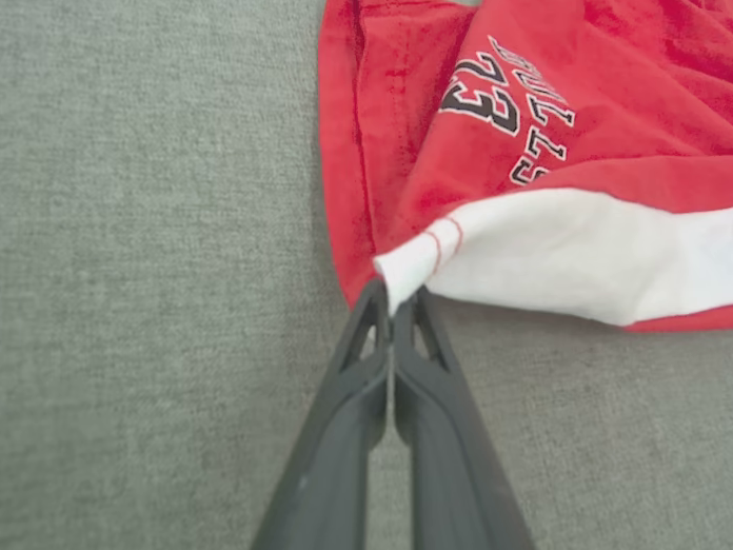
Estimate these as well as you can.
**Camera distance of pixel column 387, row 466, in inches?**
~4.7 inches

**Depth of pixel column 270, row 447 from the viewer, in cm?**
~11.1 centimeters

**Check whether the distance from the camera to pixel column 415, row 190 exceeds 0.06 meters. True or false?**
True

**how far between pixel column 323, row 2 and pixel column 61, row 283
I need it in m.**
~0.121 meters

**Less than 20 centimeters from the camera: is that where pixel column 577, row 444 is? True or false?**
True

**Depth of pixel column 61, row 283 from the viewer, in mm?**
~107 millimeters

